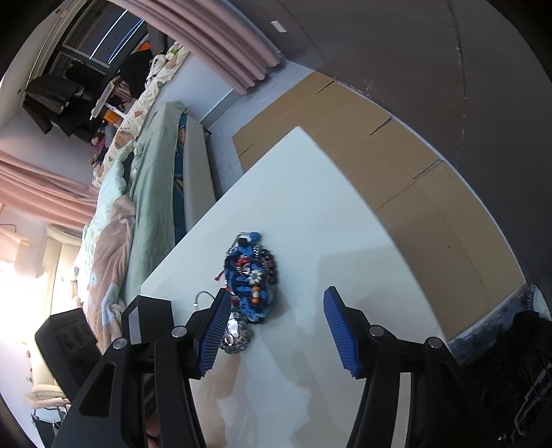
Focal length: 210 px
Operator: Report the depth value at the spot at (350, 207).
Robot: It's about 16.6 cm away.
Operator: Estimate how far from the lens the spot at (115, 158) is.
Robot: Maybe 138.1 cm.
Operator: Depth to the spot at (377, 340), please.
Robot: Its depth is about 6.9 cm.
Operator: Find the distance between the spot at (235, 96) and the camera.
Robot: The camera is 138.2 cm from the spot at (235, 96).
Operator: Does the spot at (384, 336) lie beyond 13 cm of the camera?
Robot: no
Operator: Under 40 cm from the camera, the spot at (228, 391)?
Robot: yes
